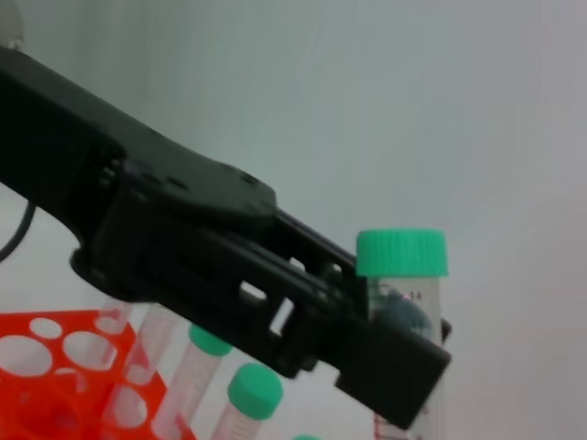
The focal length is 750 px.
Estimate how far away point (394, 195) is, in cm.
54.4
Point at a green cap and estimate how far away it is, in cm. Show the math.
Pixel: (256, 388)
Edges: (233, 380), (279, 403)
Apparent size = sqrt((279 - 233)**2 + (403 - 380)**2) = 51 px
Actual size ~ 2.0 cm
Distance from the camera = focal length * actual size / apparent size = 750 * 2.0 / 51 = 29.4 cm
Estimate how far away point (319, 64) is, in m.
0.616
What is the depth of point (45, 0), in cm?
105.4
